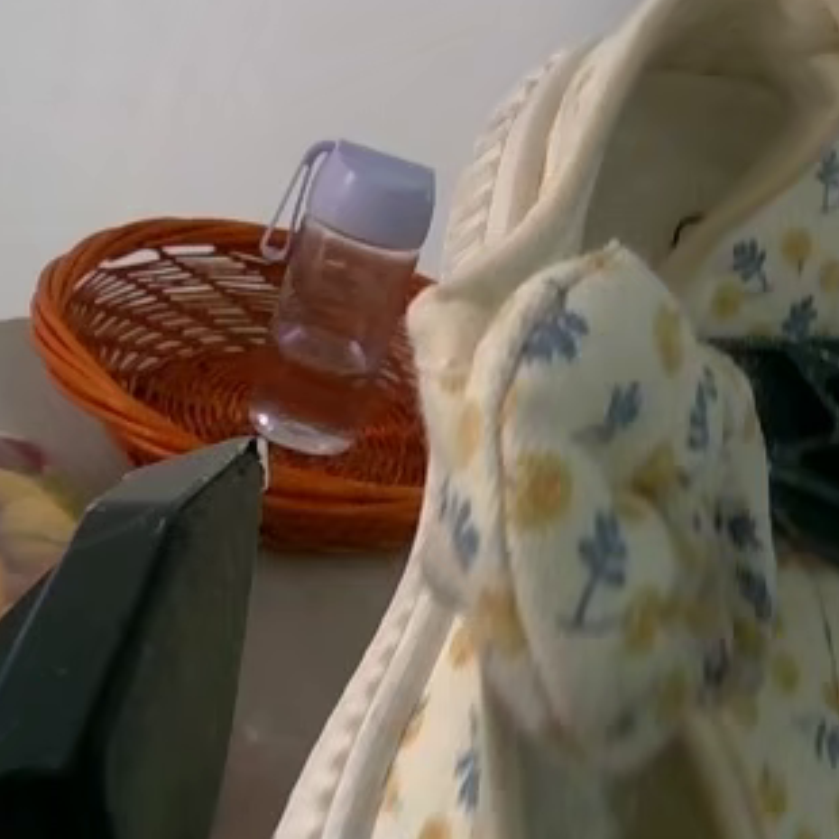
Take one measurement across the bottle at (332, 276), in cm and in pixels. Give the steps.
Actual size ≈ 15.1 cm
Opposite edges: (278, 441), (374, 151)
Apparent size = √((374 − 278)² + (441 − 151)²) = 305 px
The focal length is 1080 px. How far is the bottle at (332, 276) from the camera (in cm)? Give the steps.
Depth = focal length × actual size ÷ apparent size = 1080 × 15.1 ÷ 305 = 53.5 cm
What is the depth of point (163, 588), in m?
0.07
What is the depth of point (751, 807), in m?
0.11
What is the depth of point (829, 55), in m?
0.13
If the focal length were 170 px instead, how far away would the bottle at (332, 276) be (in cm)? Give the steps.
Depth = focal length × actual size ÷ apparent size = 170 × 15.1 ÷ 305 = 8.4 cm
